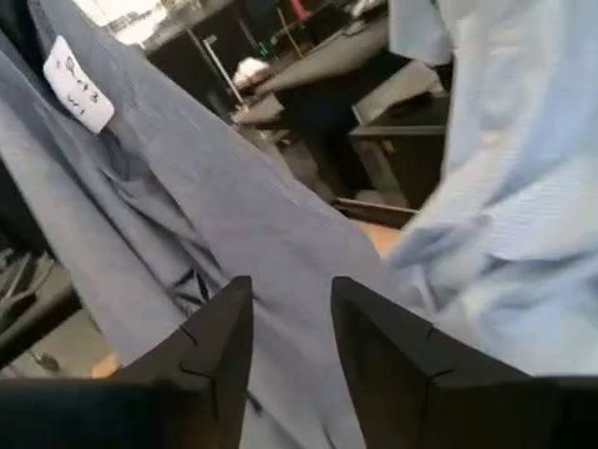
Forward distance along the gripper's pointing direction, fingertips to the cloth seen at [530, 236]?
About 189mm along the axis.
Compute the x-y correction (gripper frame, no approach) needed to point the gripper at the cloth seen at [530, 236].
Shift 200mm to the right and 61mm down.
